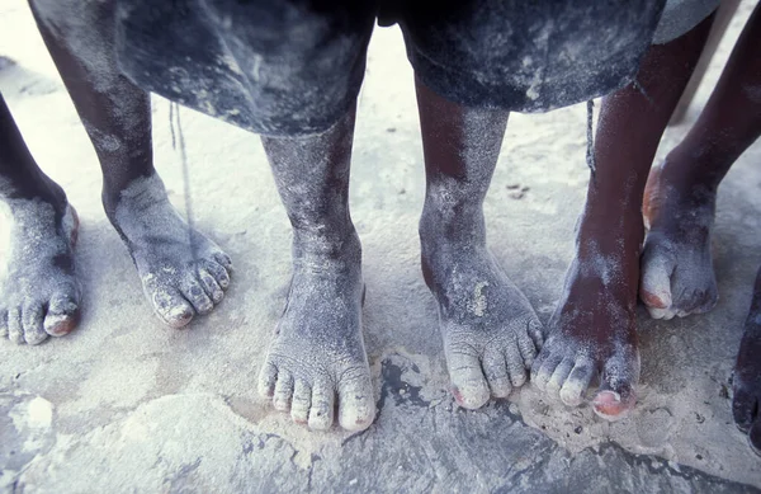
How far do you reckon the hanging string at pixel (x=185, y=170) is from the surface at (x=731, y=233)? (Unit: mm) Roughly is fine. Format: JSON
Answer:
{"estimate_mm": 464}
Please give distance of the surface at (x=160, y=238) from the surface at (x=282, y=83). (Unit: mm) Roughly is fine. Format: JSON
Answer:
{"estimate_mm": 275}
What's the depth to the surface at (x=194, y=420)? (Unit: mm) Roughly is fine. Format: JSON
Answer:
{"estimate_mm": 545}
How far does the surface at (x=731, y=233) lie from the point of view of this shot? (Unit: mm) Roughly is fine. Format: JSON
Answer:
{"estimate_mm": 647}
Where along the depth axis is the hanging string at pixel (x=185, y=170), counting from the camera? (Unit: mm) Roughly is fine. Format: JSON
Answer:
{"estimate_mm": 746}
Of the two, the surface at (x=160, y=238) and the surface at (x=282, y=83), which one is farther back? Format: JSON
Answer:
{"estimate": "surface at (x=160, y=238)"}
